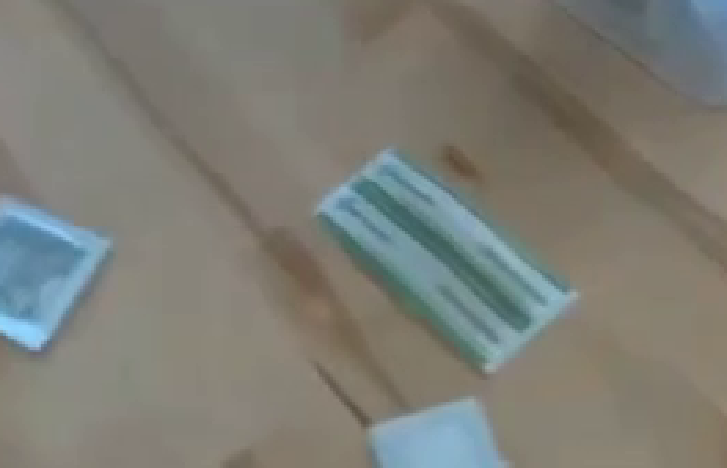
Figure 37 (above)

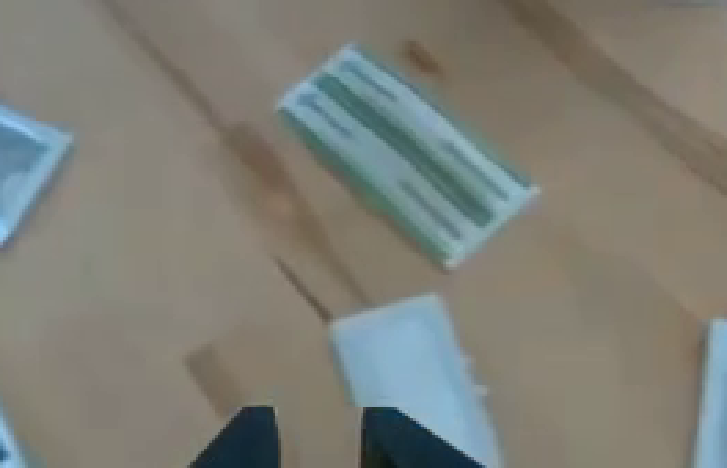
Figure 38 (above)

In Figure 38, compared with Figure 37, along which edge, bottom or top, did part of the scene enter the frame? Bottom
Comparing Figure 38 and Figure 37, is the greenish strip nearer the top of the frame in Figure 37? No
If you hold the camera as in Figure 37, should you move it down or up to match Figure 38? Down
